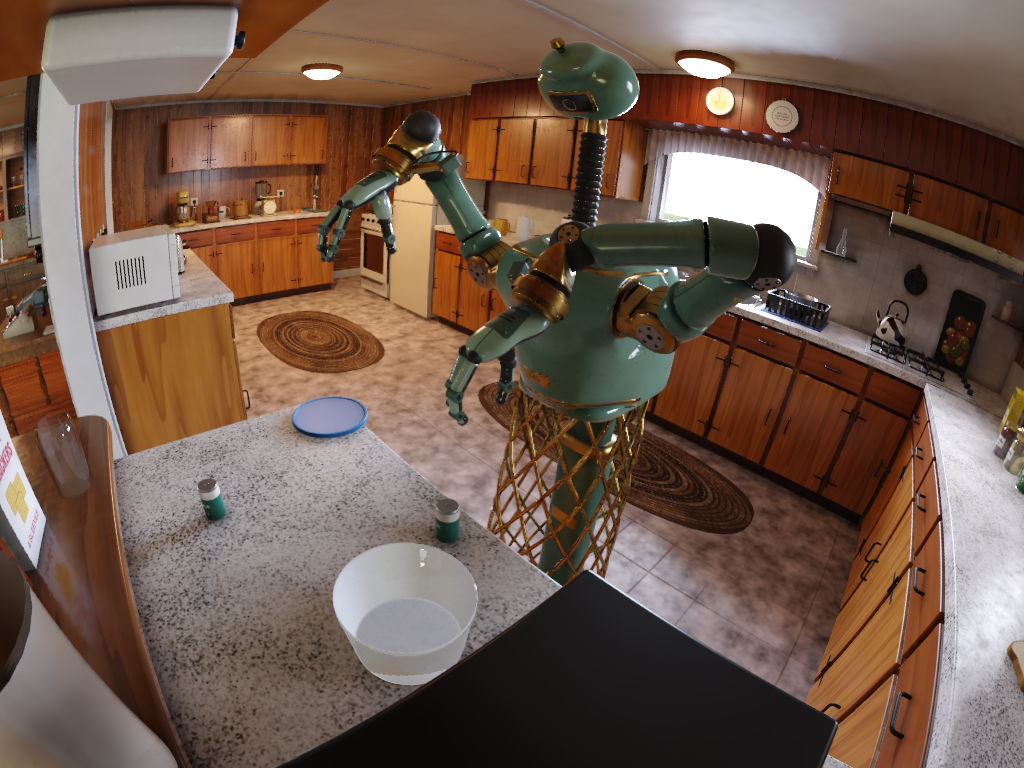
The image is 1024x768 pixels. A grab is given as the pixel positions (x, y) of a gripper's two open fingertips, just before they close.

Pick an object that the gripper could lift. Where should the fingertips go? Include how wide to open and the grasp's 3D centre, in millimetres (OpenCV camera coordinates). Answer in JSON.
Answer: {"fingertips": [[195, 505], [228, 496]], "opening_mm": 53, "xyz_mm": [-439, 171, 575]}

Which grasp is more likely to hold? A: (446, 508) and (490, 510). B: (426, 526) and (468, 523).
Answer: B

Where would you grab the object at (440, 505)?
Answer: [[428, 521], [466, 522]]

